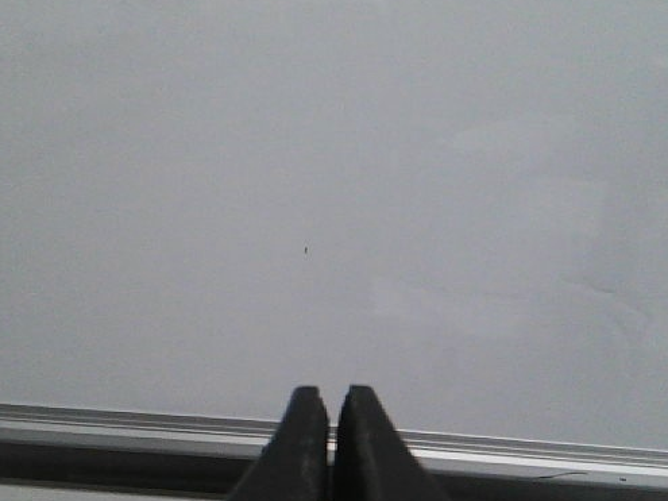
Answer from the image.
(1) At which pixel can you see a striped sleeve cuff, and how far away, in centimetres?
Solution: I don't see the striped sleeve cuff anywhere in the frame.
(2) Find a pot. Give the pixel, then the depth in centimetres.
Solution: No pot in view, so I can't say.
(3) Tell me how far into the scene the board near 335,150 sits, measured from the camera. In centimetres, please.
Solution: It's roughly 26.7 cm from the lens.
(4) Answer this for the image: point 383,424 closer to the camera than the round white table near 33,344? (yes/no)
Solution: I don't see the round white table anywhere in the frame.
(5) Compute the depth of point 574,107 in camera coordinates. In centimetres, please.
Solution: Depth: 25.8 cm.
